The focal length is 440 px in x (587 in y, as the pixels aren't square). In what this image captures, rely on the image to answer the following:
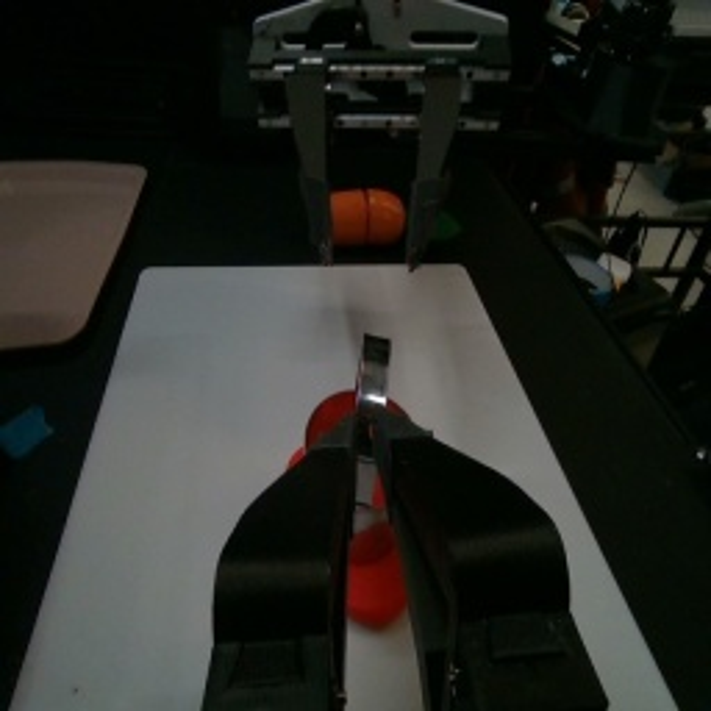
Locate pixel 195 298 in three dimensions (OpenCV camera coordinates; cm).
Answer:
(-11.5, -3.2, 31.3)

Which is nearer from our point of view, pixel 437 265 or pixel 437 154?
pixel 437 154

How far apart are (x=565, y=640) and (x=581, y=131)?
0.583 meters

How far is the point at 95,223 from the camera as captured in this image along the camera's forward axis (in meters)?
0.365

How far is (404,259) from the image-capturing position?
365 millimetres

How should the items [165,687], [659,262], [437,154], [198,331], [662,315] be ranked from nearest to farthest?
[165,687], [437,154], [198,331], [662,315], [659,262]

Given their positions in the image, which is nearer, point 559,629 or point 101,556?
point 559,629

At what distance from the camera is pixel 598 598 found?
0.201 m

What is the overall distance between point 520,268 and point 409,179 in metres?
0.151

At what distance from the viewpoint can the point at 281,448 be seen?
9.43 inches

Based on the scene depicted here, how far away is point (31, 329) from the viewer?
0.279m

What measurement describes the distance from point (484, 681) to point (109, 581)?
0.599 ft

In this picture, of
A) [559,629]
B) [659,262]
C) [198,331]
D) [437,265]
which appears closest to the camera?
[559,629]

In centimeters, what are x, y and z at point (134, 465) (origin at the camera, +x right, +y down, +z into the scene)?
(-11.6, 4.2, 22.6)

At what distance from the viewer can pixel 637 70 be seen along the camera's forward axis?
0.502m

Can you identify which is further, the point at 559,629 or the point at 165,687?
the point at 165,687

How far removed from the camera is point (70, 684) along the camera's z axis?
16.6 cm

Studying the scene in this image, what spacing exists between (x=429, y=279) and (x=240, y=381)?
16.4 cm

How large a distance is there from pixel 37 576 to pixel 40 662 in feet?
0.103

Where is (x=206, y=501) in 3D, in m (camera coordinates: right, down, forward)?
(-0.074, 0.054, 0.217)

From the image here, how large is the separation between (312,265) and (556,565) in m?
0.299

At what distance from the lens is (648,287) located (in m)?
0.618

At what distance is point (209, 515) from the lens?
8.38 inches
